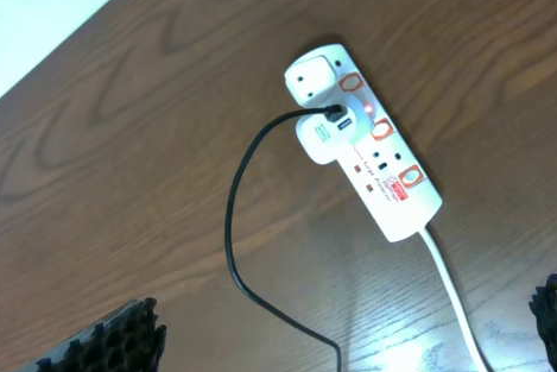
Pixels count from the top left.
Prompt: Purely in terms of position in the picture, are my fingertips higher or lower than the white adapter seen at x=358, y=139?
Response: lower

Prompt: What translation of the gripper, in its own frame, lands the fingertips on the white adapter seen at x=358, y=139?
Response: right: 0.022 meters, down: 0.043 meters, forward: 0.266 meters

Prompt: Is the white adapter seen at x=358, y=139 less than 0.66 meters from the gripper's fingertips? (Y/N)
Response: Y

